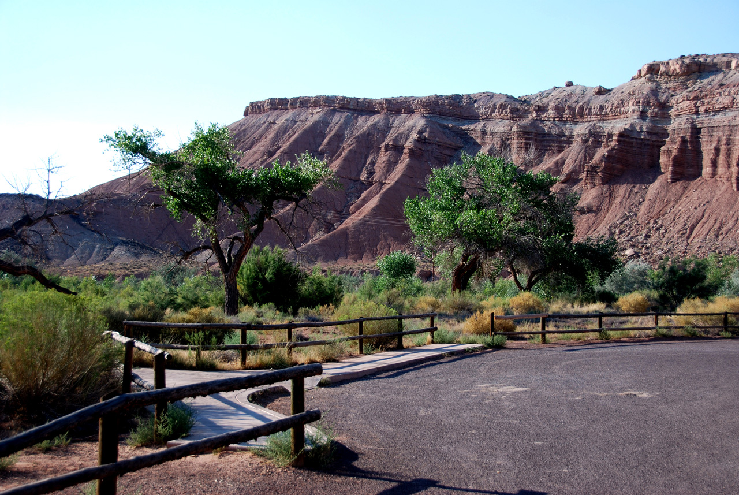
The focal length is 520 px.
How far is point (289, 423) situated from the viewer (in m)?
4.59

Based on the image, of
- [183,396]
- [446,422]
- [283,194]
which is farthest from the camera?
[283,194]

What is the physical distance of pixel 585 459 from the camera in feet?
16.2

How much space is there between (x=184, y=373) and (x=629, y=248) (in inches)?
2170

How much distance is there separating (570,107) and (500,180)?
53352 millimetres

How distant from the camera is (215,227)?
17297 millimetres

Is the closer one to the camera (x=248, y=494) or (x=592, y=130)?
(x=248, y=494)

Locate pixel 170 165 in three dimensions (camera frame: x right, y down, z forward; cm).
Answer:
(-663, -273, 1725)

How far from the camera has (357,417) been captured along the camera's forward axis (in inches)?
256

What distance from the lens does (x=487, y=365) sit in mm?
10797

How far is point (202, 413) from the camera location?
246 inches

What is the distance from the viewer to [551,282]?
28.2 metres

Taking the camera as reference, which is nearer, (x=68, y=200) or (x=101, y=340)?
(x=101, y=340)

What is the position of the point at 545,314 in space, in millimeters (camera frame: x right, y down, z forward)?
(5030, 1910, 14758)

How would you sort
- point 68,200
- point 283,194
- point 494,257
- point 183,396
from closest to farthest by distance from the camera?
point 183,396
point 68,200
point 283,194
point 494,257

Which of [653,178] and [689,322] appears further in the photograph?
[653,178]

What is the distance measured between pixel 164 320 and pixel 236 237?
498cm

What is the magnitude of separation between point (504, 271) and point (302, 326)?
155 feet

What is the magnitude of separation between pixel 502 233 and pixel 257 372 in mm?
17367

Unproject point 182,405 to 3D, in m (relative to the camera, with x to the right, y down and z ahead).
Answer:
(-2.20, 1.86, 6.07)

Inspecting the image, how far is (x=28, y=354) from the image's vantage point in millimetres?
5629

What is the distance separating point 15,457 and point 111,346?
2608 millimetres

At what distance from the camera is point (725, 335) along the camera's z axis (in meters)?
18.2
